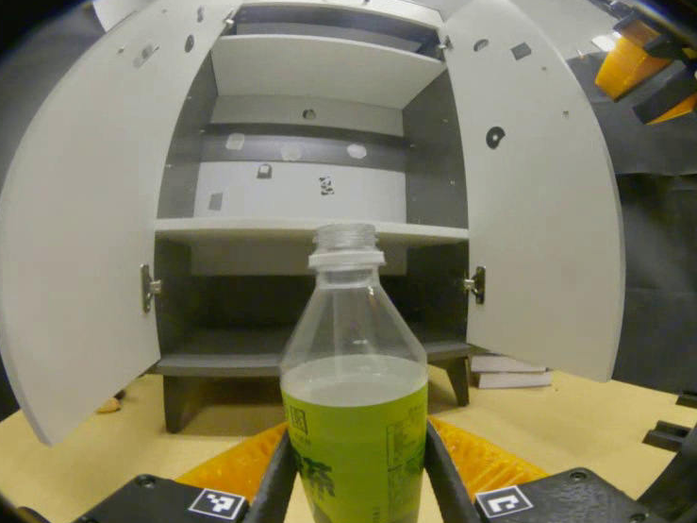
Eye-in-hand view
Between the point at (x=575, y=384) and the point at (x=292, y=224), the one more in the foreground is the point at (x=292, y=224).
The z-distance from the camera to the point at (x=250, y=255) is 558mm.
The depth at the point at (x=373, y=113) is 703mm.
The z-distance from the camera to the point at (x=572, y=141) is 239mm.
Of the point at (x=418, y=216) and the point at (x=251, y=407), nearest the camera position is the point at (x=251, y=407).
The segment joining the point at (x=251, y=407) and the point at (x=572, y=141) has a length of 621mm.
The point at (x=418, y=216) lies at a distance from the point at (x=250, y=255) of about 360mm.
